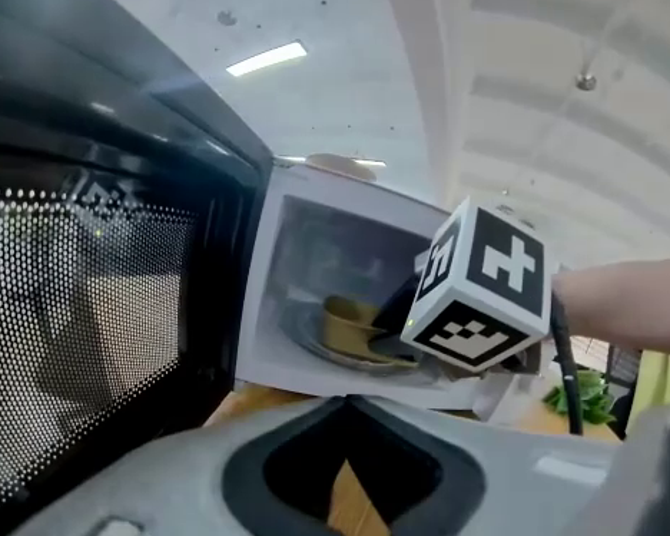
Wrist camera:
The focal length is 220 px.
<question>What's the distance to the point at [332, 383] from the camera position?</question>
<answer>23 centimetres</answer>
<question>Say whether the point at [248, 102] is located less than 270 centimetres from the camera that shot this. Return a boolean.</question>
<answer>false</answer>
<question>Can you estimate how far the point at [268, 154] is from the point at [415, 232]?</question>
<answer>15 centimetres</answer>
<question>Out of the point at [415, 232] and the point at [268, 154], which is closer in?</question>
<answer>the point at [268, 154]</answer>
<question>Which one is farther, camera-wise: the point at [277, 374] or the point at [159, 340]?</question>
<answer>the point at [277, 374]</answer>
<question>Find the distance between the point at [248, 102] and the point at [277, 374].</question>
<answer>540 centimetres</answer>
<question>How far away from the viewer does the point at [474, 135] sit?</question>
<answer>317 centimetres</answer>
